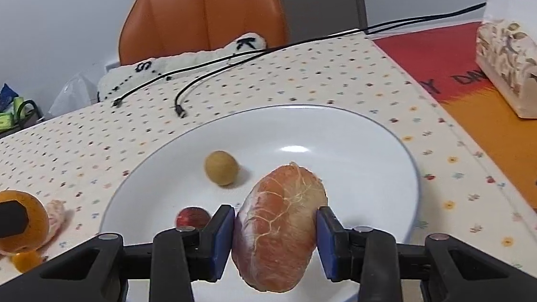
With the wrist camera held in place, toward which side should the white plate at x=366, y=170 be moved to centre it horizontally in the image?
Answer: left
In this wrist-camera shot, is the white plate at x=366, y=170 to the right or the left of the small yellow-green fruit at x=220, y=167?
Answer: right
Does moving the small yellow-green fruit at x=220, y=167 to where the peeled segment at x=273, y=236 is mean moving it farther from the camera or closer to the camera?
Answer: closer
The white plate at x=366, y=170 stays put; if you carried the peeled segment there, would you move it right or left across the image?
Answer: right
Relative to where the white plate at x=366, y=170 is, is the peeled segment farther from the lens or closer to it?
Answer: closer
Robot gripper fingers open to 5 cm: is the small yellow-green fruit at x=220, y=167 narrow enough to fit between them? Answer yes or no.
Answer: yes
